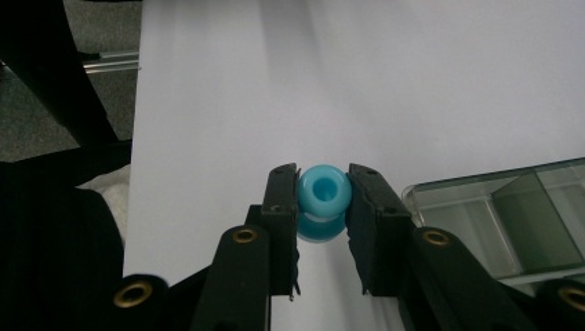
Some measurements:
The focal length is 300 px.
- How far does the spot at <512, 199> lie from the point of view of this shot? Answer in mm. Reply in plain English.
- Approximately 164 mm.
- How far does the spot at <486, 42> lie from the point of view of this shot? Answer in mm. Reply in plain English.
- Approximately 244 mm.
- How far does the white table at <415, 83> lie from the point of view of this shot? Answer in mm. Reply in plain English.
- Approximately 226 mm.
